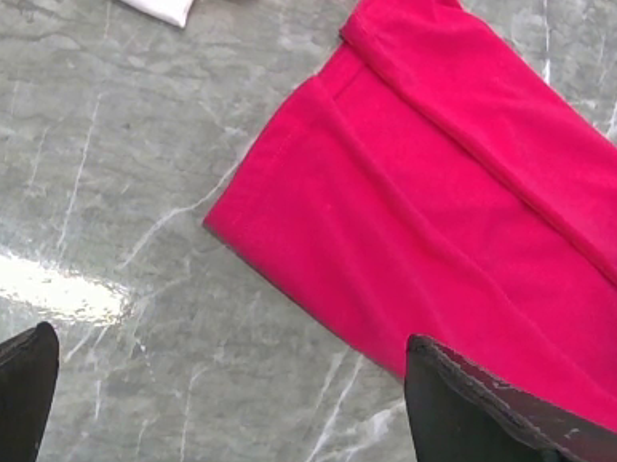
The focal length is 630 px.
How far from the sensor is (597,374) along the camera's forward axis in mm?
414

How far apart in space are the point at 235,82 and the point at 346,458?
0.226 meters

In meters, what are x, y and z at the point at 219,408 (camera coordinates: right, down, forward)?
(-0.048, 0.095, 0.328)

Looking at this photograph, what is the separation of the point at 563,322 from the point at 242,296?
0.698 ft

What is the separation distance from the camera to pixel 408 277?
1.217ft

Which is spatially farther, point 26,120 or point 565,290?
point 565,290

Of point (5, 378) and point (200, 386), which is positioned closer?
point (5, 378)

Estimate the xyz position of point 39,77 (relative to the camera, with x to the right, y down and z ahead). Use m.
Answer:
(-0.146, -0.083, 0.332)

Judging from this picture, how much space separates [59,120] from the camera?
1.087ft

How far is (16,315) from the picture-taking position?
0.991 ft

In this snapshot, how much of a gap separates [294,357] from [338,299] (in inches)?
1.61

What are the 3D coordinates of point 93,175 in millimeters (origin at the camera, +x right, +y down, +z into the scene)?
(-116, -30, 331)

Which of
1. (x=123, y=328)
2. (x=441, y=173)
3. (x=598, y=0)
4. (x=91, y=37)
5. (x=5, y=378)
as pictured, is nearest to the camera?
(x=5, y=378)

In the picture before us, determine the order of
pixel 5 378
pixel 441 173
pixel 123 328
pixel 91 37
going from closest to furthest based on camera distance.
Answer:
1. pixel 5 378
2. pixel 123 328
3. pixel 91 37
4. pixel 441 173

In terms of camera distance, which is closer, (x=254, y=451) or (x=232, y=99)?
(x=254, y=451)

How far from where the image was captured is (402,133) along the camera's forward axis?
1.319ft

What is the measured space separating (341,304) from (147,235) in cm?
11.5

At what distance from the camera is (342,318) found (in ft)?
1.177

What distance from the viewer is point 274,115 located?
364 millimetres

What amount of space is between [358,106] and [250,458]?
21.9 centimetres

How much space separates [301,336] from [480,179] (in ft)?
0.515

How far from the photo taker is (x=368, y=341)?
1.187 feet

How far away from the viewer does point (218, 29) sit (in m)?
0.376
